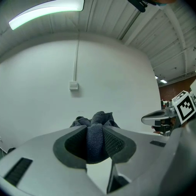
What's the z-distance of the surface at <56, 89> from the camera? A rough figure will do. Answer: about 0.52m
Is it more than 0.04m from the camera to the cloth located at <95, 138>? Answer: yes
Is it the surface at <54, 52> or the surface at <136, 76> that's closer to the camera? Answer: the surface at <54, 52>
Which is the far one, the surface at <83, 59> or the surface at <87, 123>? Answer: the surface at <83, 59>
